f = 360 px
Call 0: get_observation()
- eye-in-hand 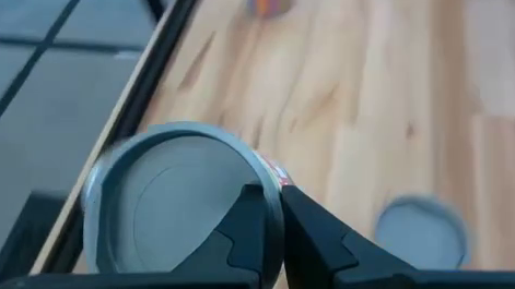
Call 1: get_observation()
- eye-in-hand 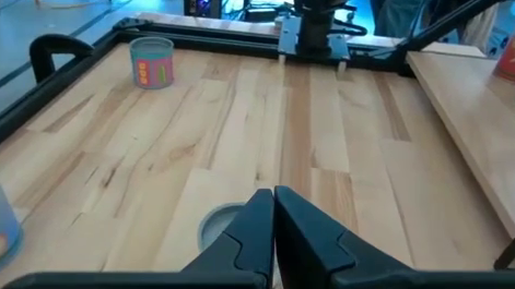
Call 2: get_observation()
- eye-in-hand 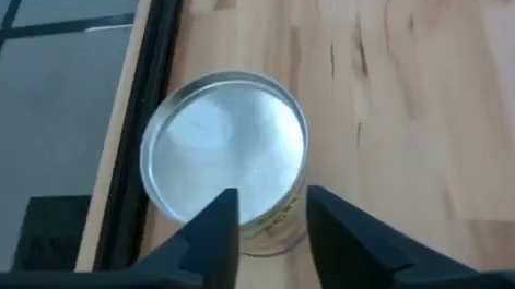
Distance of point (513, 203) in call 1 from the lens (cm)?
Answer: approximately 32.7 centimeters
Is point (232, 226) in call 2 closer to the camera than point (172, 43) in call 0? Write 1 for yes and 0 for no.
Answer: 1
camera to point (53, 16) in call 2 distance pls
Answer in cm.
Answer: approximately 165.4 centimeters
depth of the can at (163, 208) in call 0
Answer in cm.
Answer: approximately 11.4 centimeters
